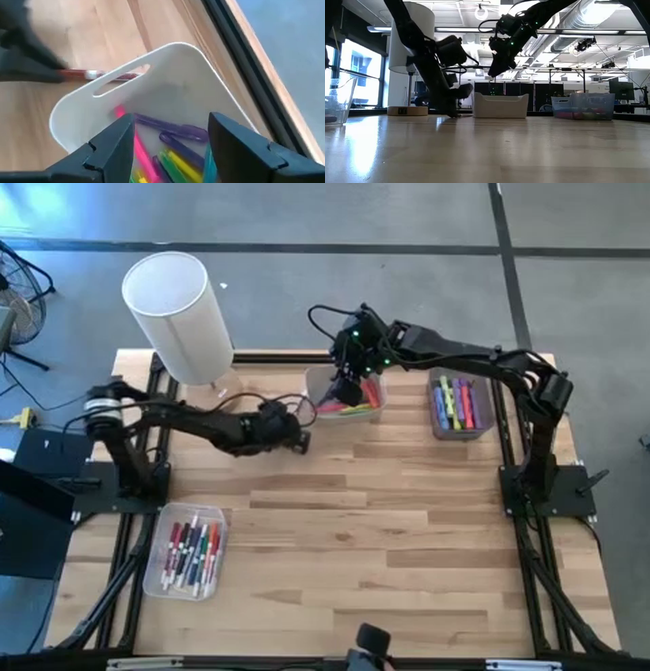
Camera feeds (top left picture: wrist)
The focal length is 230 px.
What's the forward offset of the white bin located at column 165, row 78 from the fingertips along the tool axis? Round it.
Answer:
Around 0.15 meters forward.
